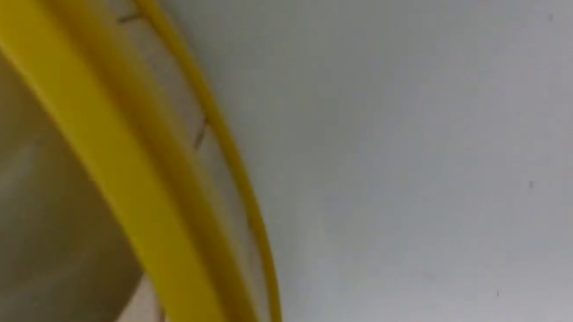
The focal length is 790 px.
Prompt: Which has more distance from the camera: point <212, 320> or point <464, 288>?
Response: point <464, 288>

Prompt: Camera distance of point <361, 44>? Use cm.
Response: around 15.3 cm

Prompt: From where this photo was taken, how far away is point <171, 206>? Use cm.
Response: around 6.6 cm

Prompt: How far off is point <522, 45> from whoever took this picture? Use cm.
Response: around 15.5 cm

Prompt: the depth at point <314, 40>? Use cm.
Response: around 15.2 cm

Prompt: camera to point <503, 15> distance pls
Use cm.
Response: around 15.3 cm

